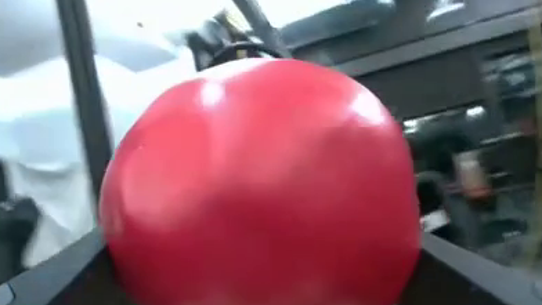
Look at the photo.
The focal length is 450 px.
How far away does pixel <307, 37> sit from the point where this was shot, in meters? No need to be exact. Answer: 4.3 m.
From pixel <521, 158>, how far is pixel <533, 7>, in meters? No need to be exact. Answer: 1.4 m.
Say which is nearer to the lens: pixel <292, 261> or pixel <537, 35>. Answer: Pixel <292, 261>.
